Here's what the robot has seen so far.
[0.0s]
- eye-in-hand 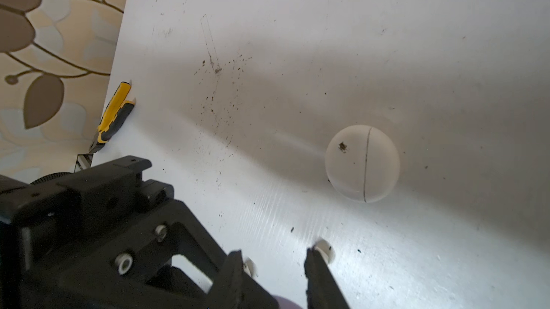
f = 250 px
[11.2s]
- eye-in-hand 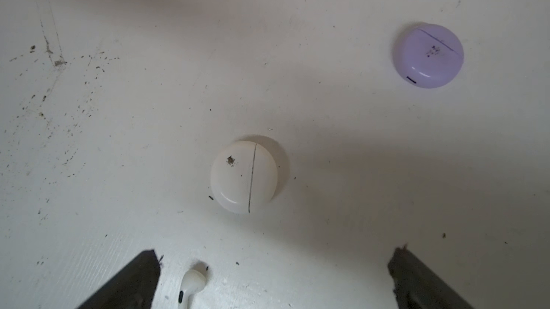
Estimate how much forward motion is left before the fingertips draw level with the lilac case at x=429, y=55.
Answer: 13 centimetres
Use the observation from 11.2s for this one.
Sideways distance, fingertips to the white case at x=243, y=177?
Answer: left: 2 centimetres
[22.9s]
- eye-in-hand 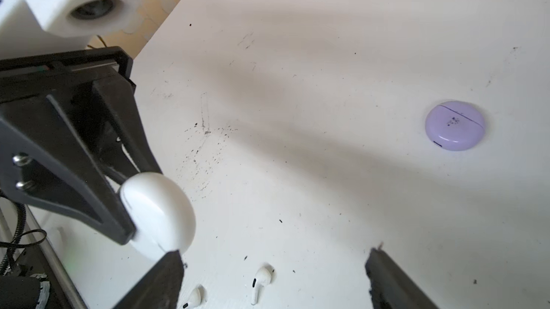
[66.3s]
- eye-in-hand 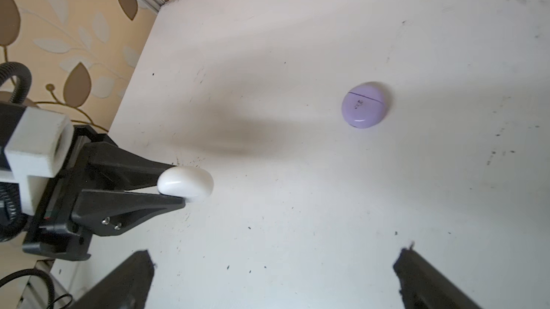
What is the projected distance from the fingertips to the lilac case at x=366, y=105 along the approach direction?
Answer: 20 centimetres
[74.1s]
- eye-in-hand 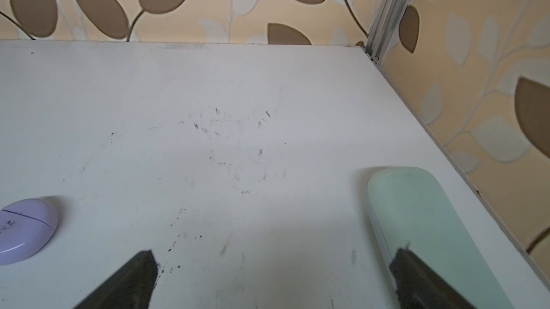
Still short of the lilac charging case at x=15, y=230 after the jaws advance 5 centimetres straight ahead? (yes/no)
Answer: yes
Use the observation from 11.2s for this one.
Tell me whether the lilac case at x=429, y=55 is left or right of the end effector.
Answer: right
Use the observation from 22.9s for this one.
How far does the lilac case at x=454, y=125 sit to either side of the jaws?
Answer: right: 18 centimetres
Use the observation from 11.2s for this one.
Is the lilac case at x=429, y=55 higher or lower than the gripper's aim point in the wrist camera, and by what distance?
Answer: up: 4 centimetres
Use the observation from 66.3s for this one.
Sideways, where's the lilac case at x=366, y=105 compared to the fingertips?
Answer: right: 11 centimetres
